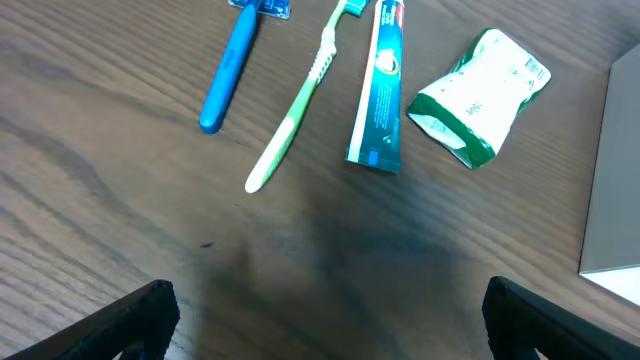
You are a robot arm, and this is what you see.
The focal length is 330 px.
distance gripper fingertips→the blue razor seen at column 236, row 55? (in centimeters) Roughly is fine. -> About 16 centimeters.
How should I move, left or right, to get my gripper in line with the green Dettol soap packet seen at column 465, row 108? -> Right.
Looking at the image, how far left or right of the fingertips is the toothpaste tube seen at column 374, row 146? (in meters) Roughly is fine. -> 0.03 meters to the right.
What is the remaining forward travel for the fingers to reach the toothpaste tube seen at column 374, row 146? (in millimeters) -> About 110 millimeters.
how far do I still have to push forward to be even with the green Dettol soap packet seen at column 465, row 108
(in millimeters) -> About 112 millimeters.
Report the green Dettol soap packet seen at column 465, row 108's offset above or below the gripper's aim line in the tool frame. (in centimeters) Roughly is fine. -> 3 centimeters up.
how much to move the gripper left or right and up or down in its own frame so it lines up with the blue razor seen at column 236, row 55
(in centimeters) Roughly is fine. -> 5 centimeters to the left; 5 centimeters up.
